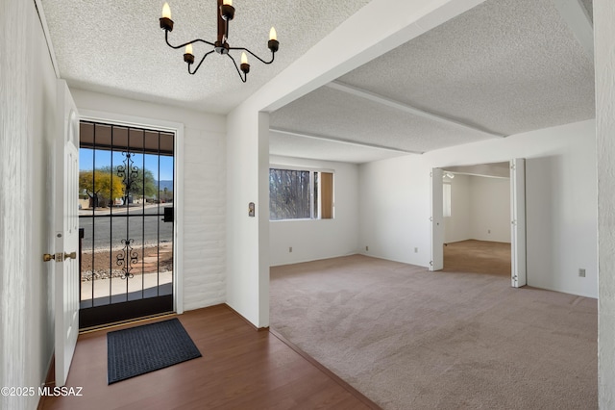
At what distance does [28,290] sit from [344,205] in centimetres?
635

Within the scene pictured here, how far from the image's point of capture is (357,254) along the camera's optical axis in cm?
743

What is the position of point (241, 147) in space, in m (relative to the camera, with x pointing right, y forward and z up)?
(-0.75, 3.21, 0.65)

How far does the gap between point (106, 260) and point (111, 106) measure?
330 centimetres

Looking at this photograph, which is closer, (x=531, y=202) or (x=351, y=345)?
(x=351, y=345)

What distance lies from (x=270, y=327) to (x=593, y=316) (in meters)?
3.61

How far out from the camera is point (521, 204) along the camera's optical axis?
445 centimetres

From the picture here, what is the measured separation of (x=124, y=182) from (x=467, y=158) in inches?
220

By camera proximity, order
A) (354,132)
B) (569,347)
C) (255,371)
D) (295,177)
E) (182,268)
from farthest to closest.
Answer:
(295,177), (354,132), (182,268), (569,347), (255,371)

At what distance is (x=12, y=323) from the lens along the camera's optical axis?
105 cm

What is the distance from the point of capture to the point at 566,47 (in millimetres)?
2115

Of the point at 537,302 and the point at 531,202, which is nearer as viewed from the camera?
the point at 537,302

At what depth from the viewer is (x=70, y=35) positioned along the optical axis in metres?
1.95

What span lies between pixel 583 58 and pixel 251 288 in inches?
139

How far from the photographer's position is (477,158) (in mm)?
5145

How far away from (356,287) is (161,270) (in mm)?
3380

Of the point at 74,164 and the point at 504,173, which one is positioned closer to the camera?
the point at 74,164

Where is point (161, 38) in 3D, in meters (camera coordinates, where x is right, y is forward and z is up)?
(-1.02, 1.98, 1.17)

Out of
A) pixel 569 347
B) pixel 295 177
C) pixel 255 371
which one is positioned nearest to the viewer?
pixel 255 371

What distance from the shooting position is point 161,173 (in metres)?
3.64

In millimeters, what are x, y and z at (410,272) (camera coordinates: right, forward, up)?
(1967, 5375, -1290)

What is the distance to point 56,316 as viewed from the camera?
1.90 meters

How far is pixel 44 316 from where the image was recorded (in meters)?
2.05
